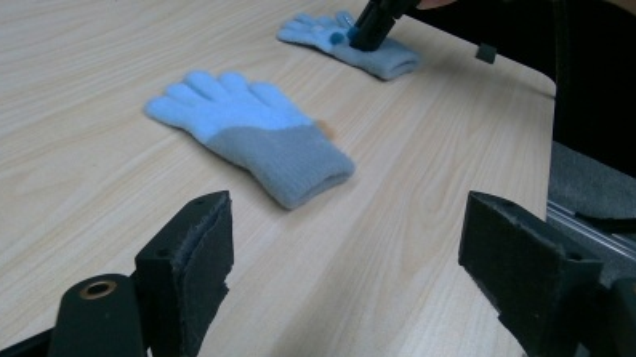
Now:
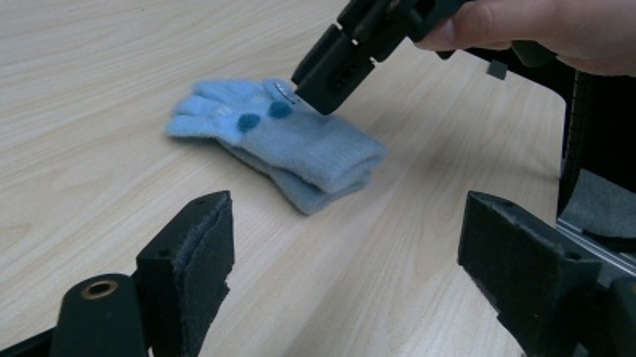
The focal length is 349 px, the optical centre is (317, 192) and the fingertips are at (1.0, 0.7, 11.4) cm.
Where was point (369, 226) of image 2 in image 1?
[353, 220]
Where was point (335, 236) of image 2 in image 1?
[318, 231]
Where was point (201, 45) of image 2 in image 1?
[177, 36]
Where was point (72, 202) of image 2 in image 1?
[39, 206]
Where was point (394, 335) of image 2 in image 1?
[381, 333]
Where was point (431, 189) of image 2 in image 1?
[418, 179]
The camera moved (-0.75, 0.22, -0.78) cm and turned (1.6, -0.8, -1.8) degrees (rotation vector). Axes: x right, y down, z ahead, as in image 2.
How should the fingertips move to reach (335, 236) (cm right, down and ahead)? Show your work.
In image 1: (318, 231)
Lens distortion: small
Corrected for the turn = (318, 231) rotated by (-1.6, 0.8, 1.8) degrees = (322, 241)
Shift in x = 322 - 335 = -13 px
Pixels from centre = 322 - 317 = 5 px
Depth = (focal length * move right - pixels from centre * move ahead) / shift = (349 * (-0.75) - 5 * (-0.78)) / (-13) = (-261.75 - (-3.9)) / (-13) = -257.85 / (-13) = 19.8 cm
Right of the camera = (x - centre x) * depth / focal length = (335 - 317) * 19.8 / 349 = 1.0 cm
Down from the camera = (y - centre y) * depth / focal length = (236 - 192) * 19.8 / 349 = 2.5 cm
From the fingertips = (right, down, depth) - fingertips = (1.0, 2.5, 19.8) - (1.0, 0.7, 11.4) = (0.0, 1.8, 8.4) cm
If I closed now, would that point be between the fingertips? no
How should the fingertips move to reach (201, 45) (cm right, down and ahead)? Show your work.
In image 1: (177, 36)
Lens distortion: small
Corrected for the turn = (177, 36) rotated by (-1.6, 0.8, 1.8) degrees = (189, 44)
Shift in x = 189 - 201 = -12 px
Pixels from centre = 189 - 317 = -128 px
Depth = (focal length * move right - pixels from centre * move ahead) / shift = (349 * (-0.75) - (-128) * (-0.78)) / (-12) = (-261.75 - 99.84) / (-12) = -361.59 / (-12) = 30.1 cm
Right of the camera: about -10.2 cm
Down from the camera: about -12.8 cm
From the fingertips = (right, down, depth) - fingertips = (-10.2, -12.8, 30.1) - (1.0, 0.7, 11.4) = (-11.2, -13.5, 18.7) cm
If I closed now, would that point be between the fingertips? no
